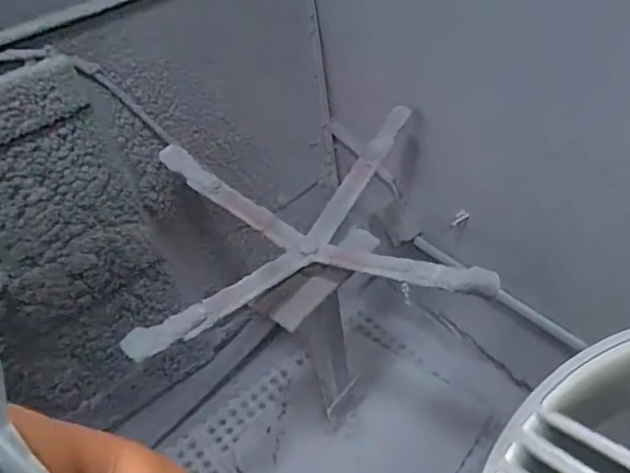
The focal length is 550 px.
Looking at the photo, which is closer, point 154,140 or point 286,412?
point 154,140

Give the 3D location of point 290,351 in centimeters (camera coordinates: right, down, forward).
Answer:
(-6.8, 32.5, 156.0)

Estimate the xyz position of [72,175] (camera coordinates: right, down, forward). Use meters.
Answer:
(-0.439, -0.111, 1.030)

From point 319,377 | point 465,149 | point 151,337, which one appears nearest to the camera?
point 151,337

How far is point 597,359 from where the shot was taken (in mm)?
417

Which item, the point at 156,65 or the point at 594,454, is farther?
the point at 156,65

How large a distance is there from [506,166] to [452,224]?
7.24 inches

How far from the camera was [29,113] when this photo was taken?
3.040 ft

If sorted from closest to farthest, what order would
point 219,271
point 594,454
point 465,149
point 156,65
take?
1. point 594,454
2. point 156,65
3. point 465,149
4. point 219,271

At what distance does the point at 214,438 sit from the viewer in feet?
4.713

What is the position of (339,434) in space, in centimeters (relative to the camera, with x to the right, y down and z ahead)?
(6.3, 50.6, 140.1)

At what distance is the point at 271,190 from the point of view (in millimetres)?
1469

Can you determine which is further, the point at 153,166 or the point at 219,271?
the point at 219,271

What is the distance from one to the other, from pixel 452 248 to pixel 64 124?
0.856 metres

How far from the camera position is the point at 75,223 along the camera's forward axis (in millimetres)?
1093

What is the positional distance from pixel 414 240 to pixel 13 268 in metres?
0.864

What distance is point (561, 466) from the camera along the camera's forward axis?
0.374m

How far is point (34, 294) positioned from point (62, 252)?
0.094 metres

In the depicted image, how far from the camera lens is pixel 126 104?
1.052 meters

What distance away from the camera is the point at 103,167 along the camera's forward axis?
107.4 centimetres

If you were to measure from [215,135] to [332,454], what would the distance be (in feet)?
2.700

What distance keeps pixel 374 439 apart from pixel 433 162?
0.701 meters

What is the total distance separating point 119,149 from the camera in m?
1.079
